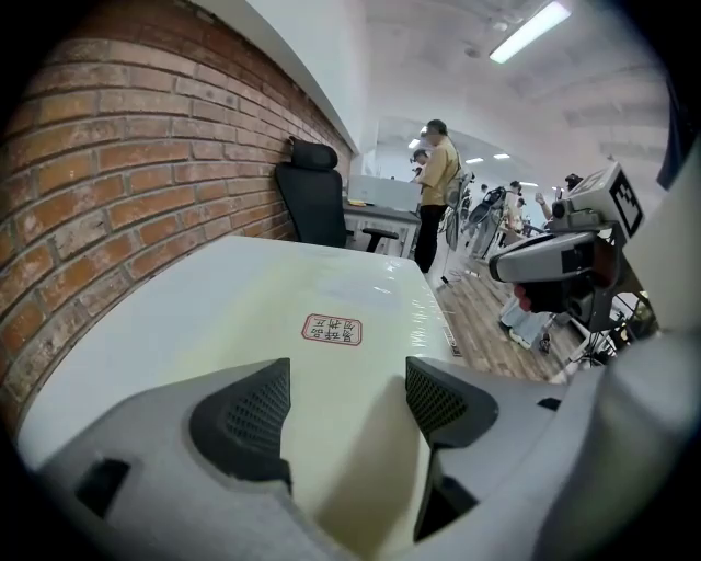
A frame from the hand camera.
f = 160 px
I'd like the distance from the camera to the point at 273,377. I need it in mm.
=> roughly 67 millimetres
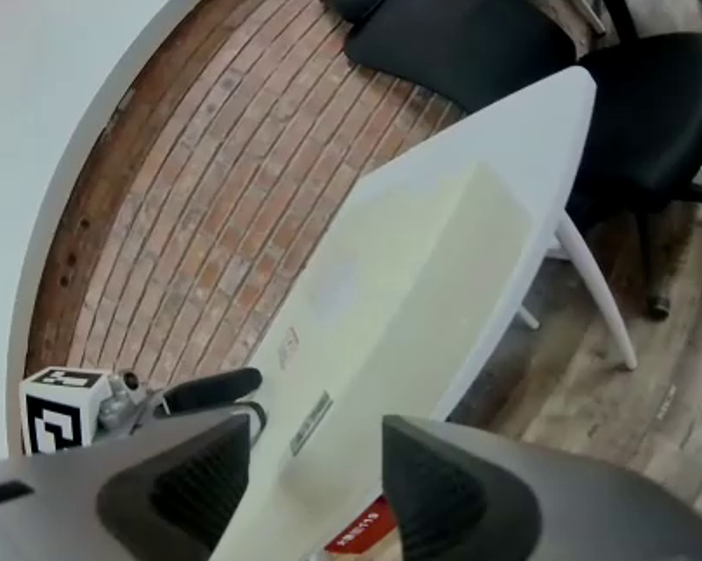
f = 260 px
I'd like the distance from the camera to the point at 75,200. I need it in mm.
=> roughly 478 millimetres
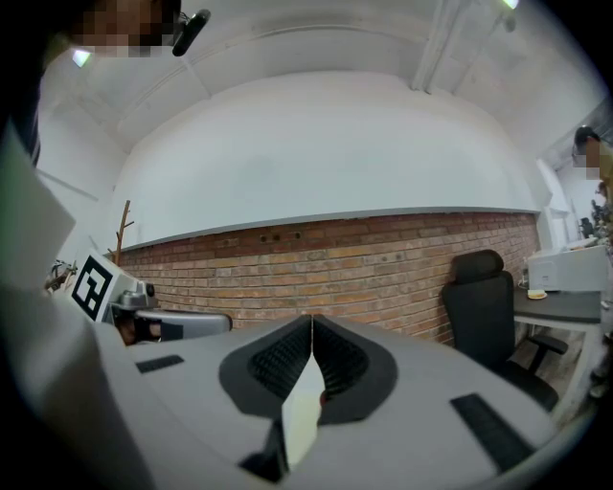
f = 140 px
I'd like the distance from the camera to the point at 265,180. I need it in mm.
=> roughly 691 millimetres
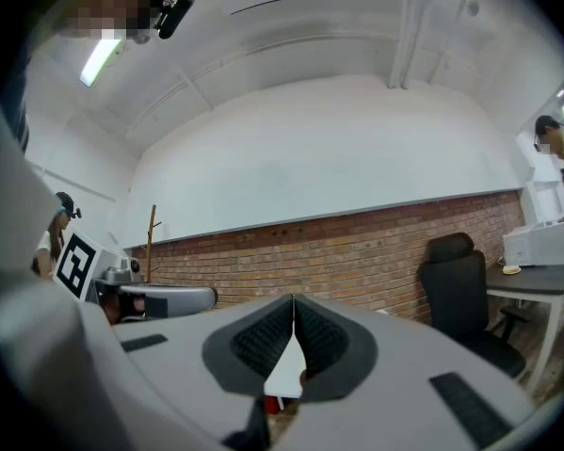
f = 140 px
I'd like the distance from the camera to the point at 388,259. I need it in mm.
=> roughly 796 millimetres
